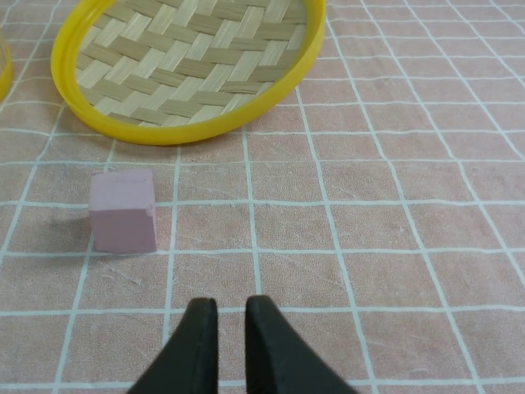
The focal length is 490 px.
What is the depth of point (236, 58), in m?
0.40
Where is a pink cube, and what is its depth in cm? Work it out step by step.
Pixel: (122, 193)
Edge pixels: (120, 170), (124, 253)
Span in the image = sqrt((124 - 120)^2 + (253 - 170)^2) = 83 px
Actual span: about 4.7 cm
Depth = focal length * actual span / span in the image = 490 * 4.7 / 83 = 27.7 cm
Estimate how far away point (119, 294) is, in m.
0.26
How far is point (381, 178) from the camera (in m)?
0.33
